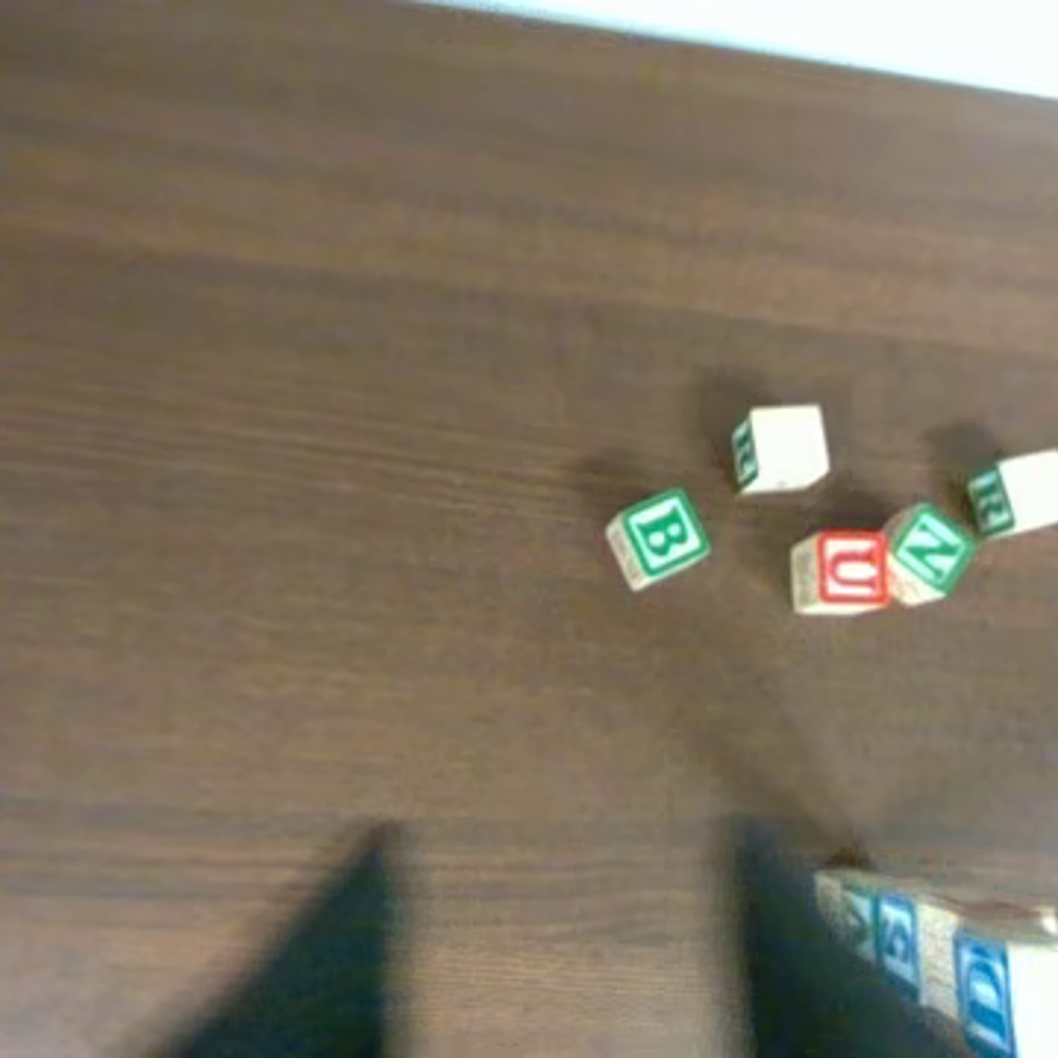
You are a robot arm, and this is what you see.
1. Panning a tight window horizontally from the red-faced cube at pixel column 841, row 586 toward the green-faced cube at pixel column 659, row 539: is that a pan to the left or right?
A: left
B: right
A: left
2. Going sideways from the left border of the picture to the green-faced cube at pixel column 659, row 539, would the path cross the red-faced cube at pixel column 841, row 586's horizontal position?
A: yes
B: no
B: no
